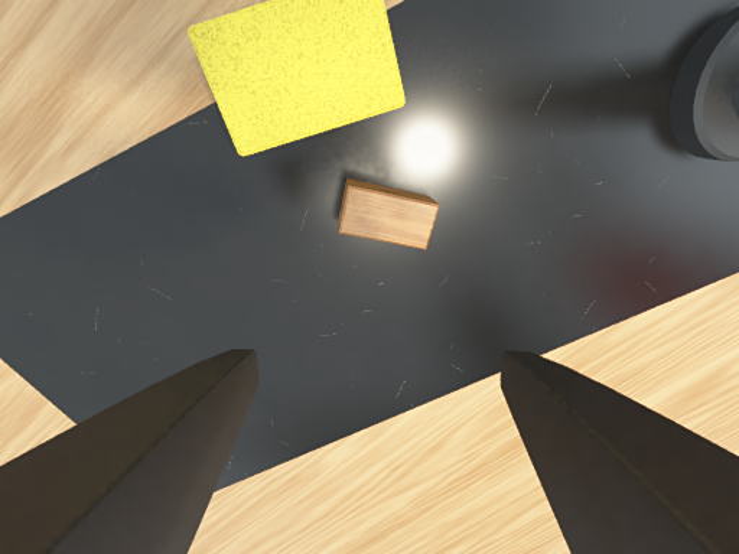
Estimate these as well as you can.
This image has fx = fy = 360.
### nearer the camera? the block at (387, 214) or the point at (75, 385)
the block at (387, 214)

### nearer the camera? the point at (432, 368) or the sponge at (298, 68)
the sponge at (298, 68)

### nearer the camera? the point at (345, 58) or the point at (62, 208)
the point at (345, 58)

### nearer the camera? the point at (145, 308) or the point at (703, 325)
the point at (145, 308)

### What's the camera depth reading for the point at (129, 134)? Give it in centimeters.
roughly 21 centimetres

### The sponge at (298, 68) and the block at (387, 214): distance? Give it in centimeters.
roughly 9 centimetres

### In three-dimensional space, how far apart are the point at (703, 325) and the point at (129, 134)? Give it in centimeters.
roughly 45 centimetres

